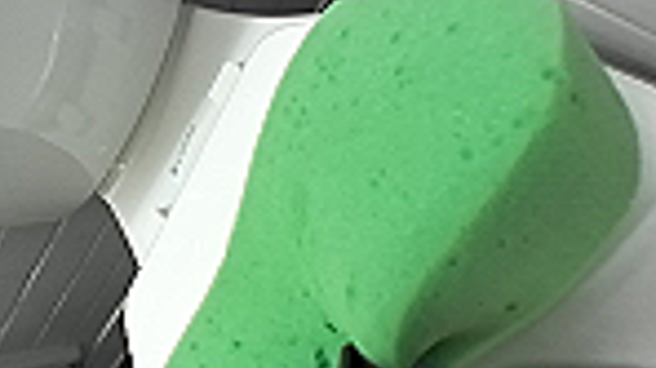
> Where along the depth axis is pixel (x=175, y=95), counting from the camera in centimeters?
35.1 cm
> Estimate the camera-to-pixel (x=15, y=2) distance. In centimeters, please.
25.8 cm
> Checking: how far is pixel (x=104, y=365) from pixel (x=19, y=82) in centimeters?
93.8 cm
